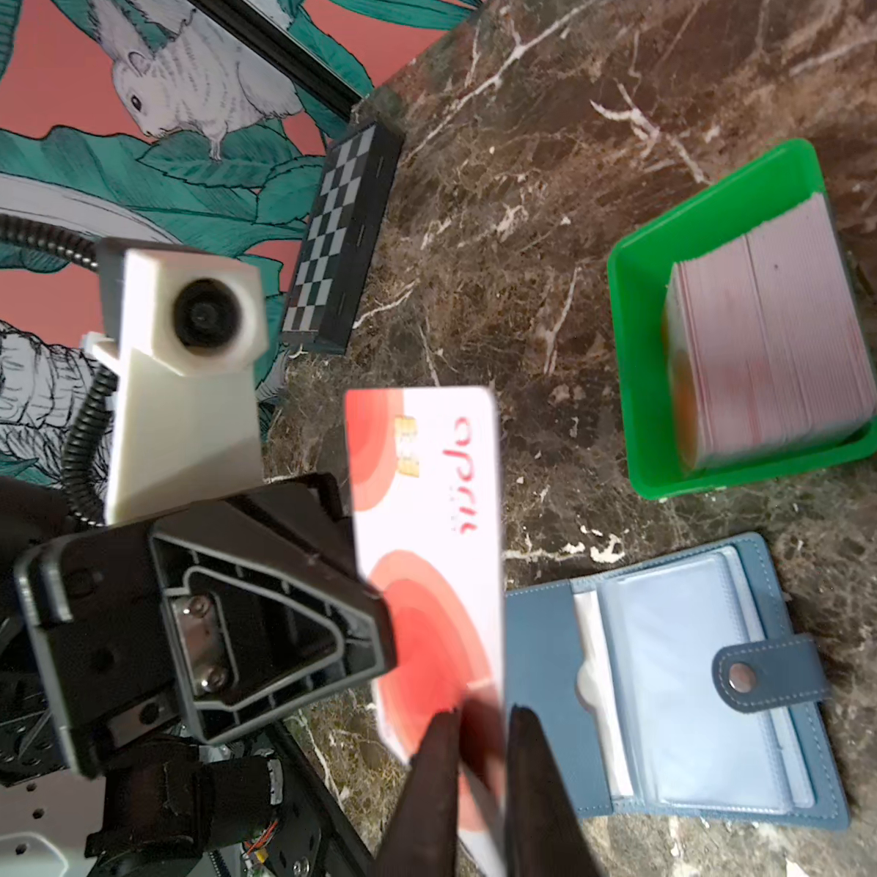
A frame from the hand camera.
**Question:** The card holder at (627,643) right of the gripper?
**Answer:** Yes.

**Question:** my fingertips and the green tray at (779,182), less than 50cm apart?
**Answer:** Yes.

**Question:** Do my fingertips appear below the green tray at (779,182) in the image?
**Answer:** Yes.

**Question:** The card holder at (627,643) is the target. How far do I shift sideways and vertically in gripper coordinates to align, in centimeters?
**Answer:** It's 7.5cm to the right and 10.6cm down.

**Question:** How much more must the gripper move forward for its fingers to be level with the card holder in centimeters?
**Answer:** 12.2cm from the fingertips.

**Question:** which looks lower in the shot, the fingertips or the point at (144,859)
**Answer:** The point at (144,859) is lower in the shot.

